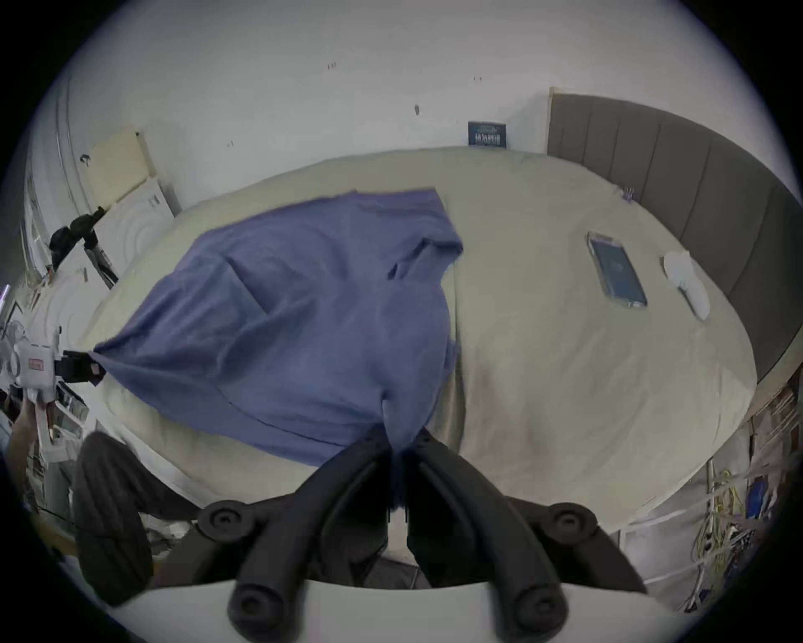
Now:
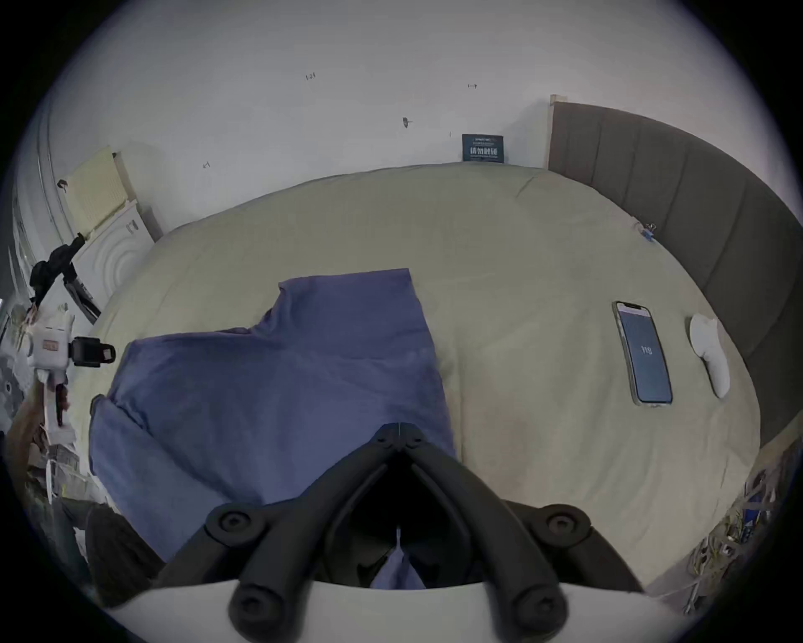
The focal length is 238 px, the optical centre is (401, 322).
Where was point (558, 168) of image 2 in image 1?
[555, 151]
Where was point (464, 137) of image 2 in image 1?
[470, 125]
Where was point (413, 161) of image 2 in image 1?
[422, 145]
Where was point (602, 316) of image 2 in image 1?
[575, 241]
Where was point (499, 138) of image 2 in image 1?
[503, 126]
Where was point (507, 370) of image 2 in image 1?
[492, 262]
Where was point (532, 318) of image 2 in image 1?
[513, 236]
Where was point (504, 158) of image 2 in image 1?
[507, 144]
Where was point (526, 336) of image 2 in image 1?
[507, 245]
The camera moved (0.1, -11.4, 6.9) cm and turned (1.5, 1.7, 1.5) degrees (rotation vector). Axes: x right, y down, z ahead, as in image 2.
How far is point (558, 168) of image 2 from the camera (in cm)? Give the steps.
Match in image 1: (555, 151)
Lens distortion: too large to triangulate
Estimated depth ≈ 62.9 cm
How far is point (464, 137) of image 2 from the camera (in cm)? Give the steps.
Match in image 1: (470, 125)
Lens distortion: too large to triangulate
Estimated depth ≈ 73.9 cm
